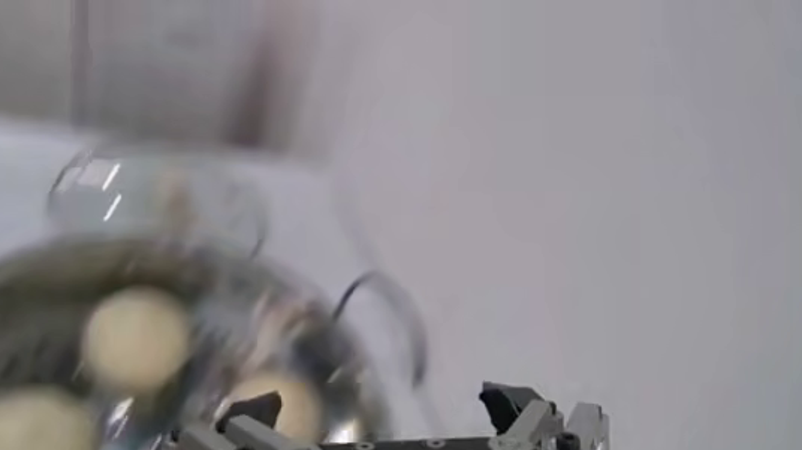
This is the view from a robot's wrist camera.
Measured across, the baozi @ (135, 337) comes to 3.0 inches.
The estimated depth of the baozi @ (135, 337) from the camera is 14.3 inches.
